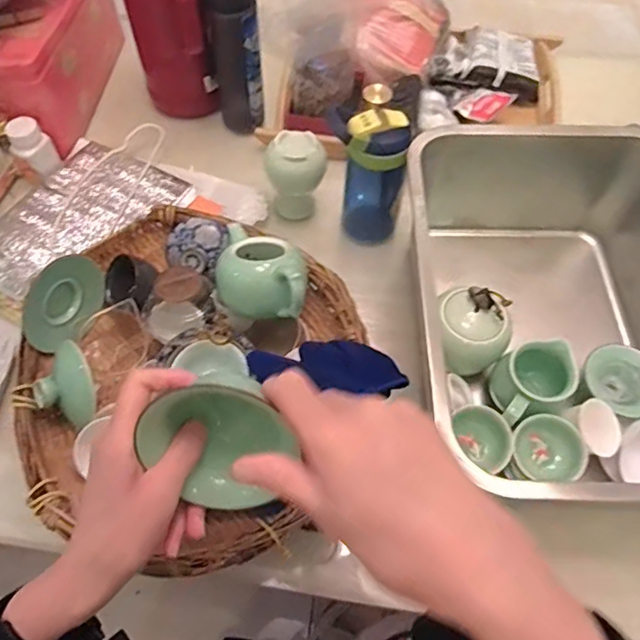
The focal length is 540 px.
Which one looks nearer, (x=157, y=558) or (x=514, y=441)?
(x=157, y=558)

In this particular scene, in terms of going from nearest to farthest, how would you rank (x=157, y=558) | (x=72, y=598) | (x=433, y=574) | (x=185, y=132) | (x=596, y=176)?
(x=433, y=574) < (x=72, y=598) < (x=157, y=558) < (x=596, y=176) < (x=185, y=132)

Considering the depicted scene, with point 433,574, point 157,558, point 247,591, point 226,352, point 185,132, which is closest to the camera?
point 433,574

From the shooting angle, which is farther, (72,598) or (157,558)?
(157,558)

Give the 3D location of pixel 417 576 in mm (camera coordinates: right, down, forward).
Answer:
(39, 102, 219)

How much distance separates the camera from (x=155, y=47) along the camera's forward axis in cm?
75.2

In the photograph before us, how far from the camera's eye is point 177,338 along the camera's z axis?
19.62 inches

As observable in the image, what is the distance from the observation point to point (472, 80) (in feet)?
2.641

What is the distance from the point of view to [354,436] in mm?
251

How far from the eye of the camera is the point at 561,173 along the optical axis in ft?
2.116

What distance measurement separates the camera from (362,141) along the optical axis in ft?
1.826

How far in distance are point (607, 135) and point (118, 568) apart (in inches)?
24.33

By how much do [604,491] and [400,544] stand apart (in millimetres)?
251

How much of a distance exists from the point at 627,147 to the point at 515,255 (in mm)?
165

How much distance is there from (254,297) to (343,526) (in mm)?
285

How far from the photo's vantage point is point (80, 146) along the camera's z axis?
2.476ft

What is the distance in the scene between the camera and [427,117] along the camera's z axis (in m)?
0.732

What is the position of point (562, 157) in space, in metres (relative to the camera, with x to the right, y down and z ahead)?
(0.276, -0.186, 0.629)

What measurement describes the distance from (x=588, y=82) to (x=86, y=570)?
1101mm

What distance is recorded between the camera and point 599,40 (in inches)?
68.17

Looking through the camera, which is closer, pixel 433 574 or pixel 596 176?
pixel 433 574

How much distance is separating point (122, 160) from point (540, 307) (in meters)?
0.576

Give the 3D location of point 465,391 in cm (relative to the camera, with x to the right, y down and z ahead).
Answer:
(15.2, 7.4, 57.5)
